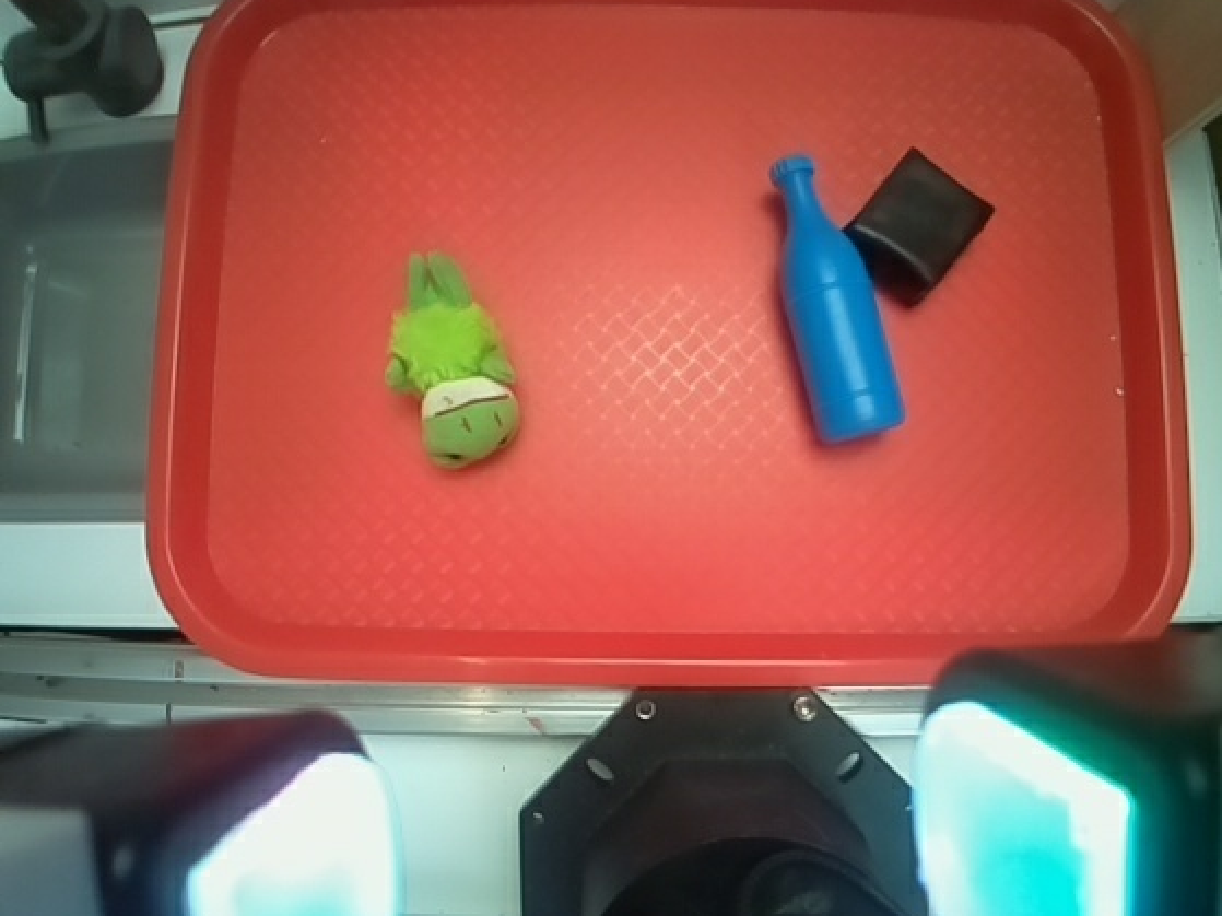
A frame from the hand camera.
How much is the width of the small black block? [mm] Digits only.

39

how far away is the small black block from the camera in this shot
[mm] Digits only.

262

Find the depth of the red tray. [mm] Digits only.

284

